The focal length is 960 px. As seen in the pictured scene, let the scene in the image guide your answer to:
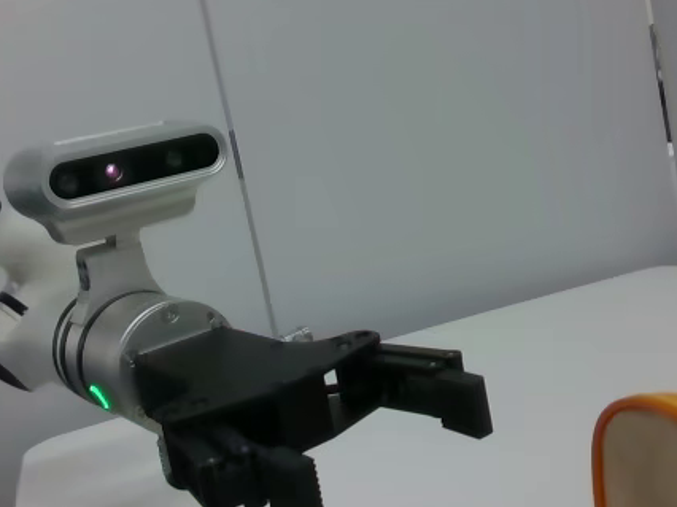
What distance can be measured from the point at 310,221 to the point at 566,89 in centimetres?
27.5

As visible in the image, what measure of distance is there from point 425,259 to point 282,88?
21.3 centimetres

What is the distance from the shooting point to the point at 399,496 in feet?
1.953

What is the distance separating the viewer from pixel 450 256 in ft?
3.037

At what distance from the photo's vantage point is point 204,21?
841 mm

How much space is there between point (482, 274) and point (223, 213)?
10.15 inches

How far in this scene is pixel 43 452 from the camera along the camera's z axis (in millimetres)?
817

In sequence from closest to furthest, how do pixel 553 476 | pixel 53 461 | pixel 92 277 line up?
pixel 92 277 → pixel 553 476 → pixel 53 461

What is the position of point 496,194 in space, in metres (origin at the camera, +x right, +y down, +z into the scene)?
(0.152, -0.057, 0.923)

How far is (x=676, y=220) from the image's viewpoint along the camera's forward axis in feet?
3.147

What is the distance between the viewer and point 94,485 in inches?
28.28

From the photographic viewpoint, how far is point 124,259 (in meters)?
0.427

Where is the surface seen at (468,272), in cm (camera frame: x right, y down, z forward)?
(12.5, 1.8, 93.2)

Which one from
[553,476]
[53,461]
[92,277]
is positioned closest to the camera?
[92,277]

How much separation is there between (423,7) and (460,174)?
0.525 feet

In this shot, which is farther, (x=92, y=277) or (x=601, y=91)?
(x=601, y=91)

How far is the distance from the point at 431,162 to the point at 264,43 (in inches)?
7.57

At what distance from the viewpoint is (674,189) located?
953mm

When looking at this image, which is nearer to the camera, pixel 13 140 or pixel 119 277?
pixel 119 277

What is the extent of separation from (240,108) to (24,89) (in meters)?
0.185

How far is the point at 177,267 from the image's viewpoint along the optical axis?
87.8cm

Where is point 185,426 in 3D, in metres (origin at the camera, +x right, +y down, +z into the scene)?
(-0.049, 0.055, 0.310)
